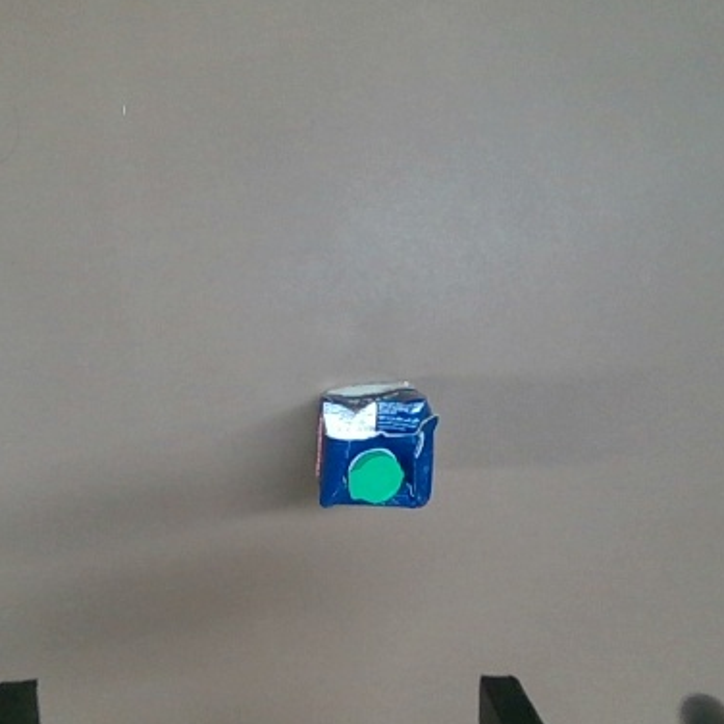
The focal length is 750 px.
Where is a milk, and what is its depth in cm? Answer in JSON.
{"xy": [378, 455], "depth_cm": 44.7}
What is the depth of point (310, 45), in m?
0.613
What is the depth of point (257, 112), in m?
0.621
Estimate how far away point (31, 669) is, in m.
0.678
